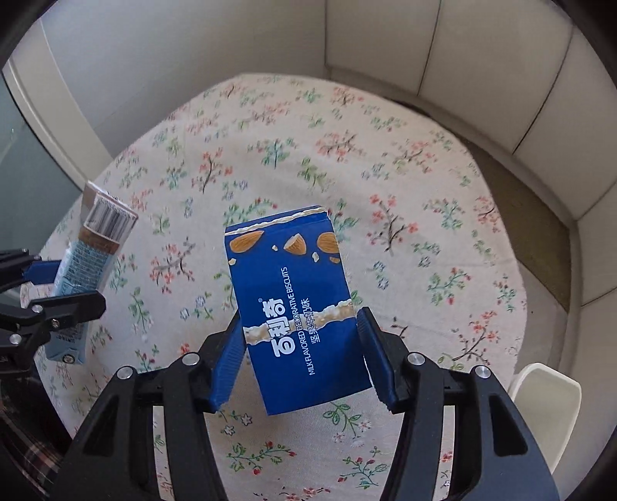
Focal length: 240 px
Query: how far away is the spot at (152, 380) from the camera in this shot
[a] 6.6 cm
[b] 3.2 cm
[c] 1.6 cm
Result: [a]
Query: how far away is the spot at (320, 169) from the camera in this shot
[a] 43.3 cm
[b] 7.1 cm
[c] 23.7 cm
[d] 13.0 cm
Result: [c]
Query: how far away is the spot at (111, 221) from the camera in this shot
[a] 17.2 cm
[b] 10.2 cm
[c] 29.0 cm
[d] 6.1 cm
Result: [b]
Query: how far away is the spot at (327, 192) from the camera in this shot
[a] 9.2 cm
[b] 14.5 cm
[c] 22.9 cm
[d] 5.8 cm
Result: [c]
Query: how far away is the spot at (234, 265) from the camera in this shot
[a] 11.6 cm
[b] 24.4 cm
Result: [a]
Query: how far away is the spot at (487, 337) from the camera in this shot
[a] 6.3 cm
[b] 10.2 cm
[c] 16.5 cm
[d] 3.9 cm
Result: [c]
